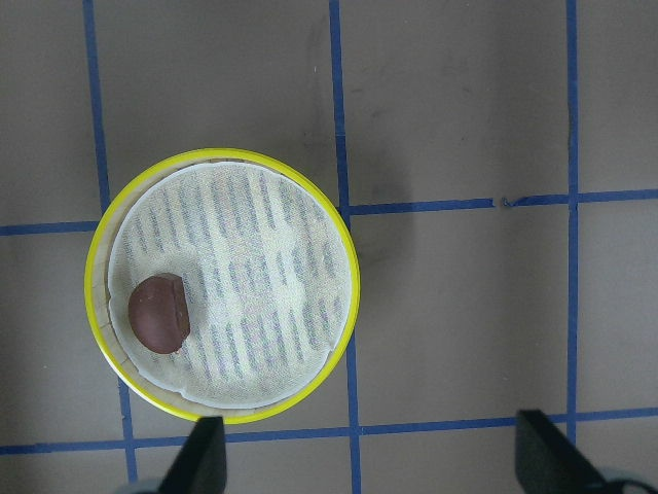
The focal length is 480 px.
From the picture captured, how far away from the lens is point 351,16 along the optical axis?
1.551ft

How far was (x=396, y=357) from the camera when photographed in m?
0.512

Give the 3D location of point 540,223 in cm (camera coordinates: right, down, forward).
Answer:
(21.5, -2.1, 49.8)

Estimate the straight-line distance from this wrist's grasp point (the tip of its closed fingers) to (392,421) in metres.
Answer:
0.388

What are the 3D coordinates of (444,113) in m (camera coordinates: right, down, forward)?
(0.112, -0.133, 0.485)

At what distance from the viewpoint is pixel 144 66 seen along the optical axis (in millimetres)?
475

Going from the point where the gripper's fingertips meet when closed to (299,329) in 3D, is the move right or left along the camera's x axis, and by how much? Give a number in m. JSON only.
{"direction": "left", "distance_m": 0.044}

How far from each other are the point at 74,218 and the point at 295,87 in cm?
26.5

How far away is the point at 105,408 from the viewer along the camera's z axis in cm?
51.3

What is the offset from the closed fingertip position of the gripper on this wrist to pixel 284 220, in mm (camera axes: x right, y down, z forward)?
(-57, -81, 272)

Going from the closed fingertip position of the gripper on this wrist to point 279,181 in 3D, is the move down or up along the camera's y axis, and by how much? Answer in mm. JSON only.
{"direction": "up", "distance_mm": 115}

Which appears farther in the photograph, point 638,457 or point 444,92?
point 638,457

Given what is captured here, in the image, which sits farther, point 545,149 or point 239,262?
point 545,149

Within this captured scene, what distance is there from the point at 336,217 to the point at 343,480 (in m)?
0.311

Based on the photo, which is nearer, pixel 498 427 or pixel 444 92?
pixel 444 92

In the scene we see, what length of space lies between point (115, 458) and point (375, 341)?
0.313m

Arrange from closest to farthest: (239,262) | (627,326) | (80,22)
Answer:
1. (239,262)
2. (80,22)
3. (627,326)

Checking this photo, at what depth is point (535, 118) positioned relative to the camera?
1.596ft

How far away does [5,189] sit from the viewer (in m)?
0.486

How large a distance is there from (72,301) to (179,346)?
0.542 ft

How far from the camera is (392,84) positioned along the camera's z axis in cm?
48.1

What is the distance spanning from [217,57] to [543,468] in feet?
1.512

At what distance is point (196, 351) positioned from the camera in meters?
0.439

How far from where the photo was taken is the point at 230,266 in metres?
0.440

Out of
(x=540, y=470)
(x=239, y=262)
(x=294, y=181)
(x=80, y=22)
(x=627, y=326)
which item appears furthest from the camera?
(x=627, y=326)

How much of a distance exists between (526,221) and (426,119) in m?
0.150

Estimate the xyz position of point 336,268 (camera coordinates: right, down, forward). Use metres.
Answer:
(0.001, 0.022, 0.427)
